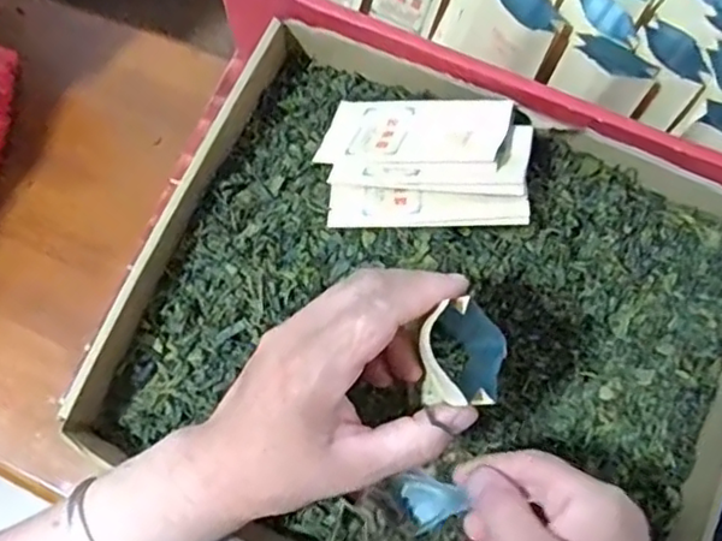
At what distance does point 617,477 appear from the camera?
39.0cm

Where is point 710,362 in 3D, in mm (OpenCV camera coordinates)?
(198, 52, 399)

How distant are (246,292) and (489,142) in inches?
6.16

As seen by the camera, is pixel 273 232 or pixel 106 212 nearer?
pixel 273 232

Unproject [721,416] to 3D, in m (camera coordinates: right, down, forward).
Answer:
(0.194, 0.079, 0.379)

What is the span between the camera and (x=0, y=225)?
24.27 inches

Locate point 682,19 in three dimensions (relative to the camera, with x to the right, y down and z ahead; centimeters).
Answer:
(18.5, -14.4, 40.4)

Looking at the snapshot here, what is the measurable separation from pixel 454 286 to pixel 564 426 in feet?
0.492

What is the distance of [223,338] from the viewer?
38.2 centimetres

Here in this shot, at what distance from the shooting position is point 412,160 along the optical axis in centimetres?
39.7

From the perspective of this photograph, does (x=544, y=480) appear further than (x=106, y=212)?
No

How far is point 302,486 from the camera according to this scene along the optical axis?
0.308 meters

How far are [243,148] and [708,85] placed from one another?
0.881 feet

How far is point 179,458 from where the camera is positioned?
1.038 feet

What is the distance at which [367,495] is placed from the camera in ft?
1.292

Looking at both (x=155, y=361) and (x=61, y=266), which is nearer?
(x=155, y=361)

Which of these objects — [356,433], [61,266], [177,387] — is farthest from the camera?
[61,266]

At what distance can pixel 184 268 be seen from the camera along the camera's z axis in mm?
404

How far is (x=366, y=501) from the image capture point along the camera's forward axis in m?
0.392

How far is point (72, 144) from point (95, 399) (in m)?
0.324

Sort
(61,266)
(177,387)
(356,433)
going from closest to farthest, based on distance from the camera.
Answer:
(356,433) < (177,387) < (61,266)

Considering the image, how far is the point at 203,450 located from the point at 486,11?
0.284m

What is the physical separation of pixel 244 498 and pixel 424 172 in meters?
0.195
